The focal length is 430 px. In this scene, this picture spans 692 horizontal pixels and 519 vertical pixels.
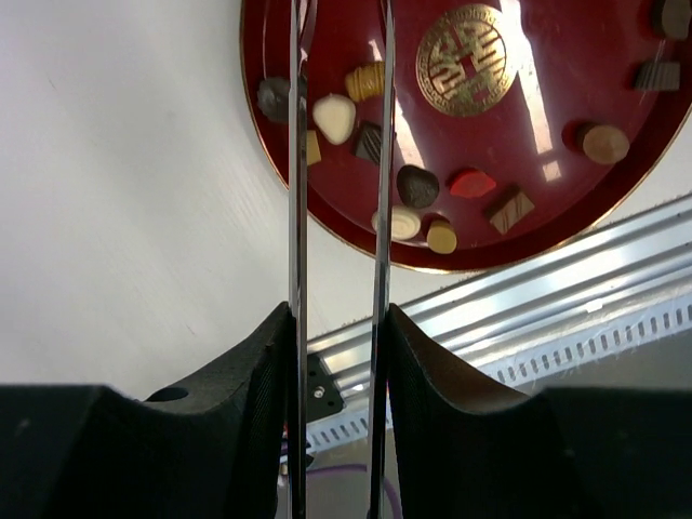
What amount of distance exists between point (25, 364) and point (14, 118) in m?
0.237

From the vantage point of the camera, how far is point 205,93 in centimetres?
30.2

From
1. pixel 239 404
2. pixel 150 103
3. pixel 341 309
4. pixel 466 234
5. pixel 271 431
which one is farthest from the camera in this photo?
pixel 341 309

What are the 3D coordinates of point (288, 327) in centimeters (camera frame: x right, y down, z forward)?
(-1.7, 1.9, 12.2)

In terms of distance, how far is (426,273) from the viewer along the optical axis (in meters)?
0.333

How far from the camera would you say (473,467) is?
0.054 metres

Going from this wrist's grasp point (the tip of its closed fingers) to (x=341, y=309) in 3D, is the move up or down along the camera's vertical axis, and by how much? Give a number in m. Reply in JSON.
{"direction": "down", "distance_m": 0.024}

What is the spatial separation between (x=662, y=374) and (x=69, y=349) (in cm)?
56.9

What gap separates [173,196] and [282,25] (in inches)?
5.96

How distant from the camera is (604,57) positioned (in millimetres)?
288

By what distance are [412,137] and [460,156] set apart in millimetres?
39

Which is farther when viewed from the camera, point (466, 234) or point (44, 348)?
point (44, 348)

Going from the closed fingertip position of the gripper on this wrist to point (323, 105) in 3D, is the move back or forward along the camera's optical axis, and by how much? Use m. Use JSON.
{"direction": "forward", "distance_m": 0.139}

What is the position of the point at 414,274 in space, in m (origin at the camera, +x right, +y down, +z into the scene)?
(0.058, 0.010, 0.365)

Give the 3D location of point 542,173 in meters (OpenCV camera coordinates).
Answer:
(0.149, -0.068, 0.323)

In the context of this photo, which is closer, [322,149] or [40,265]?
[322,149]

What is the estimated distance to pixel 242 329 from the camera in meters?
0.388

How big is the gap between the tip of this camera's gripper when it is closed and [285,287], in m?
0.225

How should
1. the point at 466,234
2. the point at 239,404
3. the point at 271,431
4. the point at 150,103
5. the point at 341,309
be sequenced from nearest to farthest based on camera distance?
the point at 239,404
the point at 271,431
the point at 150,103
the point at 466,234
the point at 341,309

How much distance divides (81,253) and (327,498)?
1.204 ft

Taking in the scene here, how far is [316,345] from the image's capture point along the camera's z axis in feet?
1.297

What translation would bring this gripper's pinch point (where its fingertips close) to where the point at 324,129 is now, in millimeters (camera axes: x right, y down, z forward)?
(-12, -111, 146)

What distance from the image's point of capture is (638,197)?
33.5cm

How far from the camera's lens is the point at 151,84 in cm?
30.0

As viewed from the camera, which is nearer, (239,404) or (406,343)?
(239,404)

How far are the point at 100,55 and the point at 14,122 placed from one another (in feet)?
0.284

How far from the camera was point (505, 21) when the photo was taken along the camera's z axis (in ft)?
0.916
